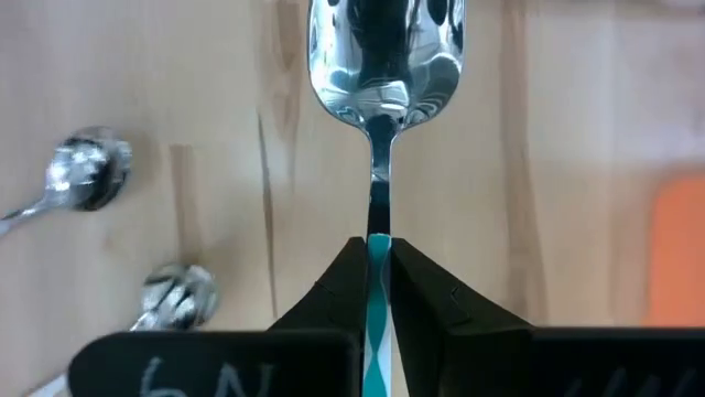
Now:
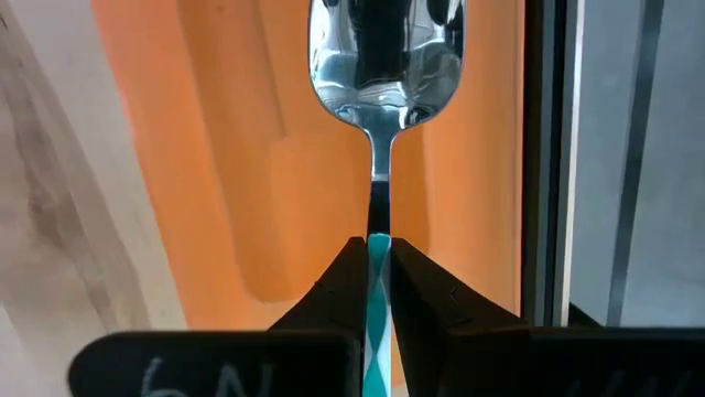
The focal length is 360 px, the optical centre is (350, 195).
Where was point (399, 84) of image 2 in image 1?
moved
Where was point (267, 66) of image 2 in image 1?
out of view
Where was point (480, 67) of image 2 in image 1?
out of view
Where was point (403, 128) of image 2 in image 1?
moved
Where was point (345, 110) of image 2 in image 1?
moved
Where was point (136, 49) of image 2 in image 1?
[612, 242]
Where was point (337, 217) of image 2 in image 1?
out of view
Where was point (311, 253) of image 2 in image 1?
out of view
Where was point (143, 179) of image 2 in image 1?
hidden
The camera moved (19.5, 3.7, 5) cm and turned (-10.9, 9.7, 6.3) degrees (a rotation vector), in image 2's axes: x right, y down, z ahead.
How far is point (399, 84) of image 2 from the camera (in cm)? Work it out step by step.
Same point in image 1: it moved, so can't triangulate
Depth ~ 9.8 cm
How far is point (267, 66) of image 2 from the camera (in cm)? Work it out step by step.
Same point in image 1: out of view, so can't triangulate
Depth ~ 16.6 cm
